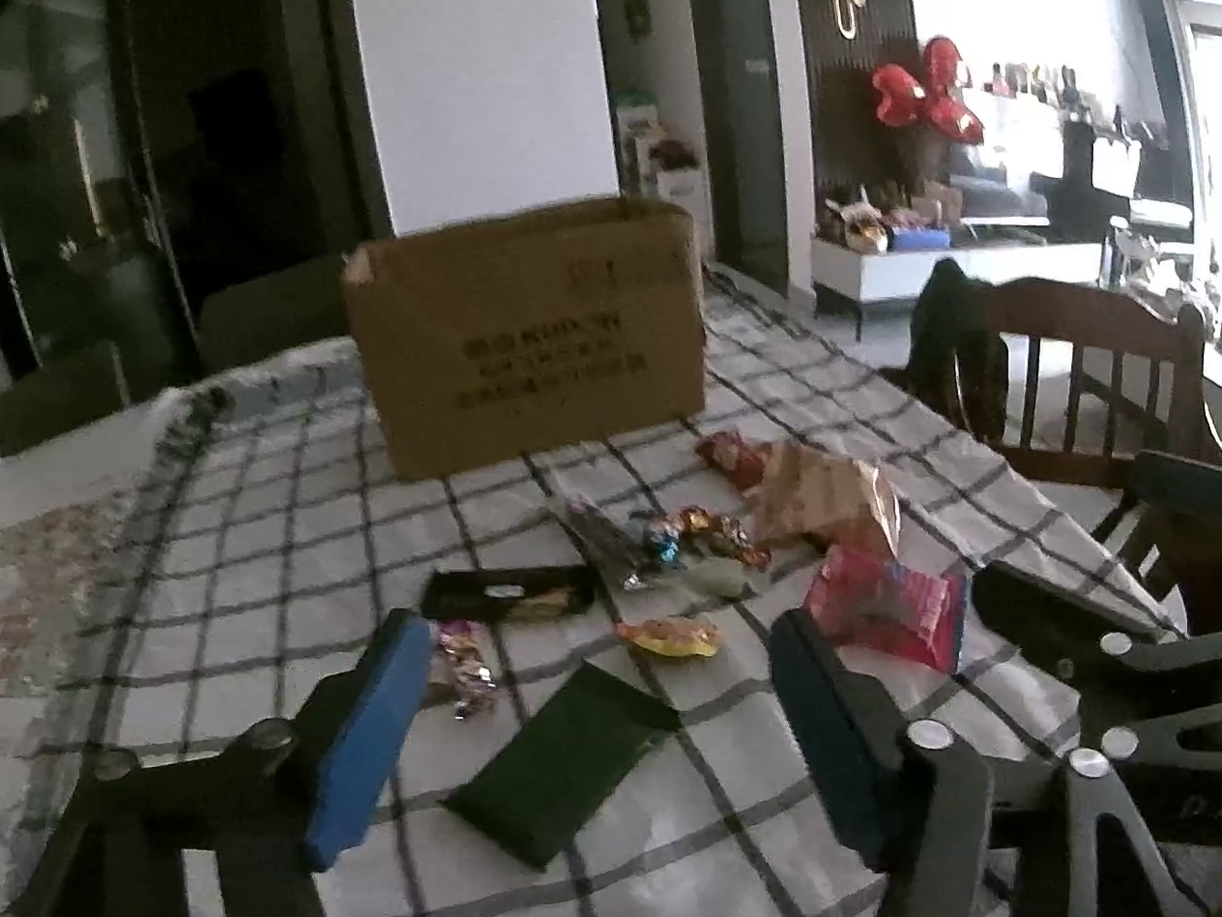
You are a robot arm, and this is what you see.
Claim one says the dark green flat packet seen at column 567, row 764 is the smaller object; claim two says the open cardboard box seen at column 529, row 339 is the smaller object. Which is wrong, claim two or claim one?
claim two
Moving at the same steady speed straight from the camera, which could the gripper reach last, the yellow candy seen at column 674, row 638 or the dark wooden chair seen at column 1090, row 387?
the dark wooden chair
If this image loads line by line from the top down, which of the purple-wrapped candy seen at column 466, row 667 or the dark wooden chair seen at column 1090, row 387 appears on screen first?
the dark wooden chair
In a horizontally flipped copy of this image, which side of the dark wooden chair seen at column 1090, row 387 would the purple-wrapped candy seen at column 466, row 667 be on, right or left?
right
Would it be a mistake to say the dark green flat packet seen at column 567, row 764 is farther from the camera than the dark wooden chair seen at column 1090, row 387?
yes
